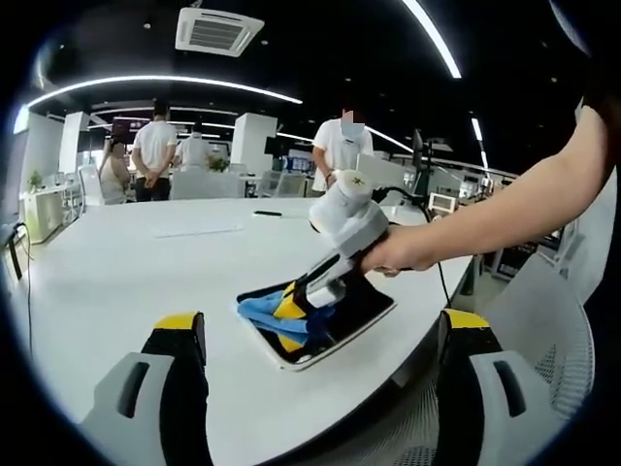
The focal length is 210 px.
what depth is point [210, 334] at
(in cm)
21.2 cm
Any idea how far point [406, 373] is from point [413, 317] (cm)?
12.1 cm
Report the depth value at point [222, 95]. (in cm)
445.2 cm
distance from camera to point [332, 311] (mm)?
271 mm
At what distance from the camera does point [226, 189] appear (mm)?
1206 mm
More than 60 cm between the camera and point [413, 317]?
nope
